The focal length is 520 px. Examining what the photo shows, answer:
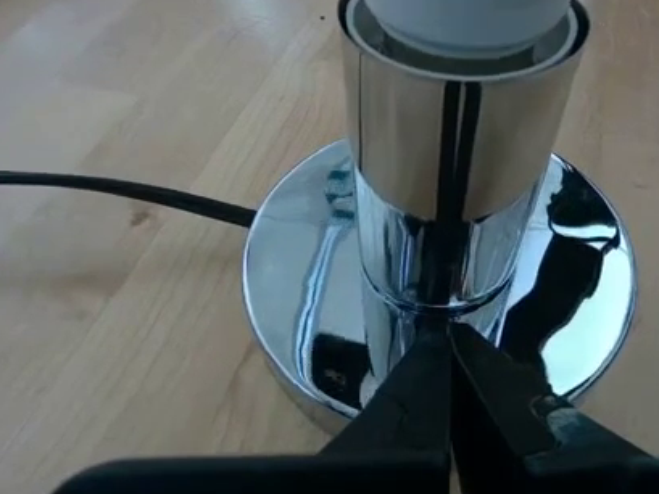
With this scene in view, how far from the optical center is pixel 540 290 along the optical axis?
0.12 metres

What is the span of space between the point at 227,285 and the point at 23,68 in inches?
5.83

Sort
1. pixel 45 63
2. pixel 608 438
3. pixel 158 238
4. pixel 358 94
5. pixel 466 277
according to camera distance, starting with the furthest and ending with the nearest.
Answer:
pixel 45 63 → pixel 158 238 → pixel 466 277 → pixel 358 94 → pixel 608 438

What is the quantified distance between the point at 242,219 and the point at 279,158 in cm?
3.3

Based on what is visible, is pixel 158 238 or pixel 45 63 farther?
pixel 45 63

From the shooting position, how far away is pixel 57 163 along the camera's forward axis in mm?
190

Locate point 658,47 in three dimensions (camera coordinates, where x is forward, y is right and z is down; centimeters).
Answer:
(19.8, 13.4, -8.2)

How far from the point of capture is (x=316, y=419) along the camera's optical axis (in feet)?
0.39

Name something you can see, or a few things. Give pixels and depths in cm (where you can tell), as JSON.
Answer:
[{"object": "black cord", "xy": [42, 182]}, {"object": "chrome socket", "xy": [443, 174], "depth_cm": 8.1}]

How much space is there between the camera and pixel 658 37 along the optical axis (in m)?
0.20

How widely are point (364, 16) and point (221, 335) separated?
94 mm

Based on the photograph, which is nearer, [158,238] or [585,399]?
[585,399]

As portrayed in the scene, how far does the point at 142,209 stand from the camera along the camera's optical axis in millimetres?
173

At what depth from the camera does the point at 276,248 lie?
144 millimetres

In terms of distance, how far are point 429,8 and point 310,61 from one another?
0.511 feet

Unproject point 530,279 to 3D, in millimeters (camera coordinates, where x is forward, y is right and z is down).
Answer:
(121, 49, 8)

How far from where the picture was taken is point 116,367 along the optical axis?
0.14 metres

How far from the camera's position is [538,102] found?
0.237 feet
